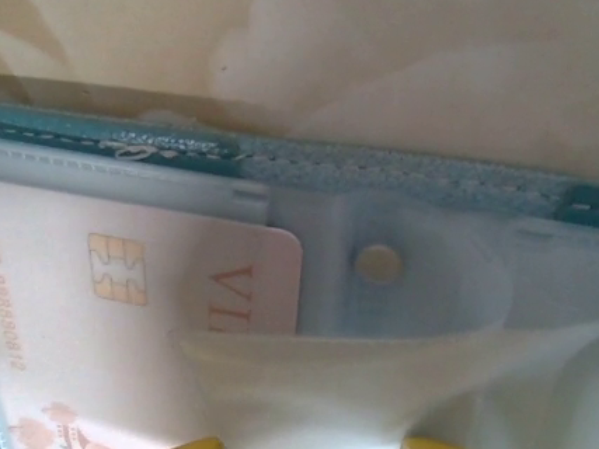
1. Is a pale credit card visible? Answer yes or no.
Yes.
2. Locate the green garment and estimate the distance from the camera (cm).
Green garment not visible.
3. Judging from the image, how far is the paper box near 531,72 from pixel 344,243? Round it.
Not in the image.
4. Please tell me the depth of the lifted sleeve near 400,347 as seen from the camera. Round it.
Roughly 8 cm.
